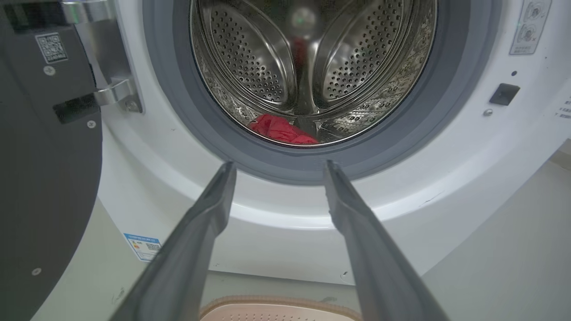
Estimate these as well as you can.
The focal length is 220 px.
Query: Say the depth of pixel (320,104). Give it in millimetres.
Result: About 658mm
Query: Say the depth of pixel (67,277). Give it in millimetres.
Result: About 464mm
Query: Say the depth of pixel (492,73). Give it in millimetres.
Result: About 213mm
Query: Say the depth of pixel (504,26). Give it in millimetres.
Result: About 187mm
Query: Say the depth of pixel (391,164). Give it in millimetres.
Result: About 289mm
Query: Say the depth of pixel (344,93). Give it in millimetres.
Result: About 635mm
